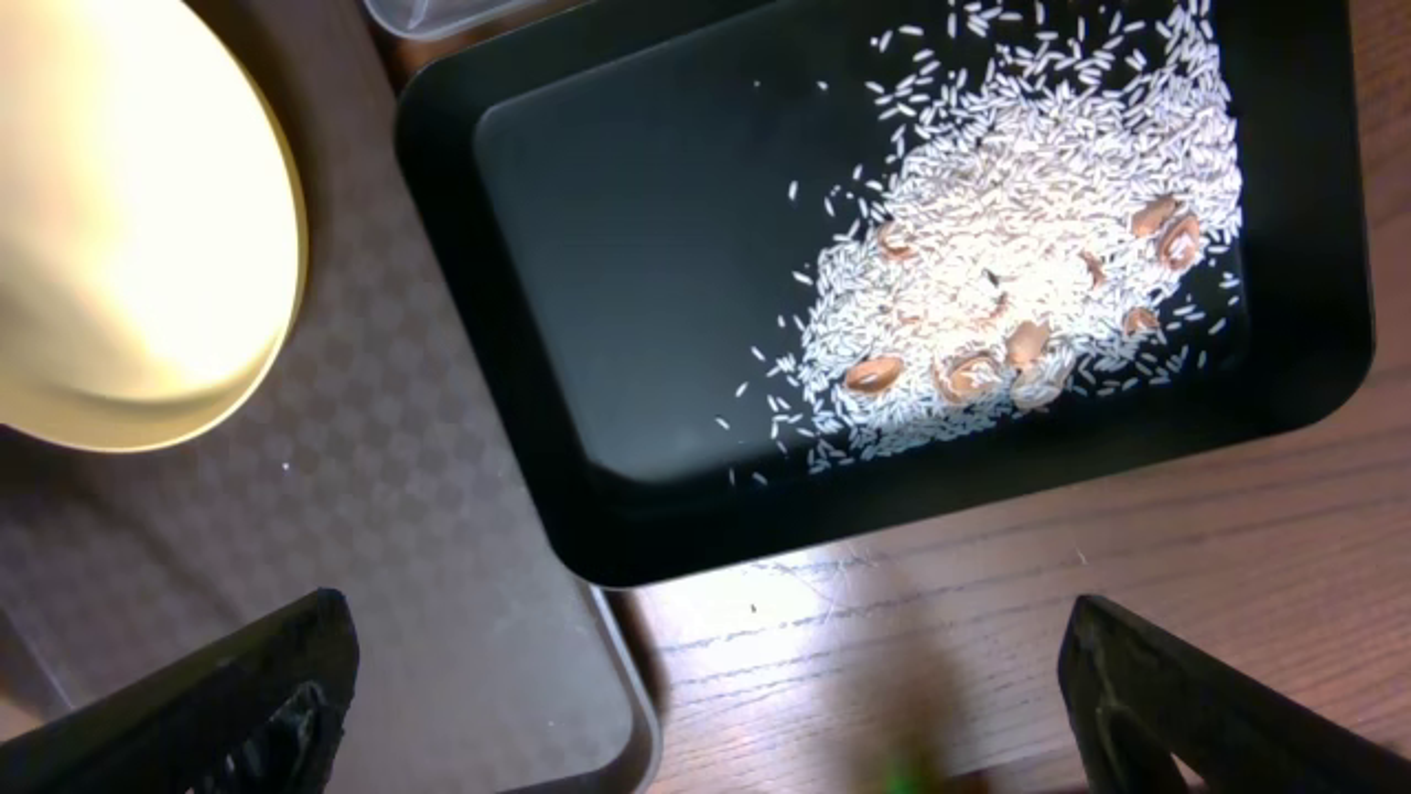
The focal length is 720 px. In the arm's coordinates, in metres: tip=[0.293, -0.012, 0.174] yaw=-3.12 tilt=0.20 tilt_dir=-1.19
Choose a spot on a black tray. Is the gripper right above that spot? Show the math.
Black tray: pixel (600, 151)
Where the gripper would land: (736, 370)
Gap right in the picture ≈ -0.050 m
Gap up in the picture ≈ 0.079 m
Picture right, in the arm's axes = (cos(yaw), sin(yaw)) = (cos(-3.12), sin(-3.12)) = (-1.000, -0.022)
Picture up, in the arm's axes = (-sin(yaw), cos(yaw)) = (0.022, -1.000)
Move = gap right × picture right + gap up × picture up = -0.050 × (-1.000, -0.022) + 0.079 × (0.022, -1.000) = (0.052, -0.078) m
Goal = tip + move = (0.293, -0.012) + (0.052, -0.078) = (0.345, -0.090) m
Length of the move = √(0.052² + (-0.078)²) = 0.094 m
Lined up (within 0.02 m)? 0.094 ≥ 0.02, so no
